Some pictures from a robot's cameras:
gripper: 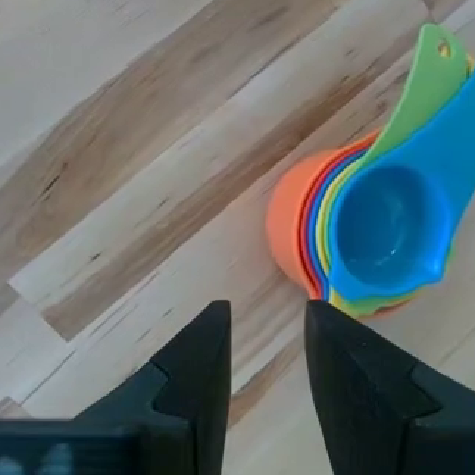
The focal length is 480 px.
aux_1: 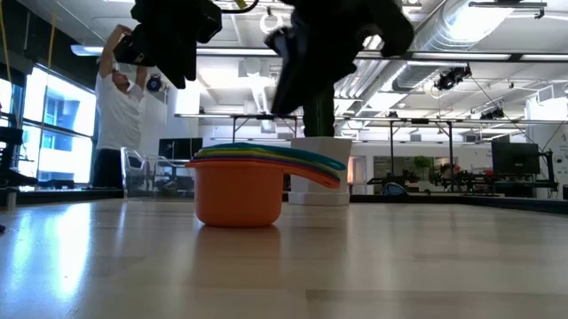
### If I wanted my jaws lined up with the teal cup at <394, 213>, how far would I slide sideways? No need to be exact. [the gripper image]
0.07 m to the right, more or less.

